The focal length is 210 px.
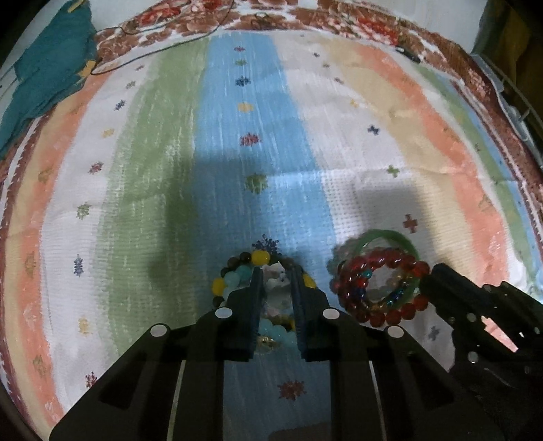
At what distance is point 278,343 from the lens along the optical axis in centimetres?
13.4

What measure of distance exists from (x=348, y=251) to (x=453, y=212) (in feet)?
0.529

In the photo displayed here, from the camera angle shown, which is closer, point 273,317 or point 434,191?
point 273,317

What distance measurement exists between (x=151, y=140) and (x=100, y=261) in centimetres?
13.8

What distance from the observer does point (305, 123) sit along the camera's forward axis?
214mm

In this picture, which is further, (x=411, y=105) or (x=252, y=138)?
(x=411, y=105)

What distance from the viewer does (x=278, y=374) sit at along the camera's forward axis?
129mm

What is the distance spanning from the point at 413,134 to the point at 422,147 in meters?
0.024

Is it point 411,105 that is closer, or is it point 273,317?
point 273,317

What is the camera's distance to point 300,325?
7.4 centimetres

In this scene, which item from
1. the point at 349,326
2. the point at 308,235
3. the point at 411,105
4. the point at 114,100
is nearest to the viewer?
the point at 349,326

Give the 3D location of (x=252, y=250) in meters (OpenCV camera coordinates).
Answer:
(-0.015, 0.024, 0.164)

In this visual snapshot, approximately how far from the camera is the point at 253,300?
88 mm

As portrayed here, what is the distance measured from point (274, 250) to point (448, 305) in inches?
5.23

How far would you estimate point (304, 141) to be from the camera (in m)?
0.204

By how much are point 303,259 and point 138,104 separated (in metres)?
0.292

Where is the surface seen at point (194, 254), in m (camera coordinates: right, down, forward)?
(-0.061, 0.027, 0.159)

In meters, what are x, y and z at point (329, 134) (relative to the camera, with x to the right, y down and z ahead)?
(0.062, -0.092, 0.209)

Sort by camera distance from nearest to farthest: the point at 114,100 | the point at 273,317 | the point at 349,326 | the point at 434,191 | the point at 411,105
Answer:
the point at 349,326 → the point at 273,317 → the point at 434,191 → the point at 114,100 → the point at 411,105

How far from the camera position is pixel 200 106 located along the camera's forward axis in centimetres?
22.0

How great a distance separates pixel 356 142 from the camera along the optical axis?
20.7cm

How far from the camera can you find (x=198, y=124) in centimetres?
20.8

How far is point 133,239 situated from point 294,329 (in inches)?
5.95
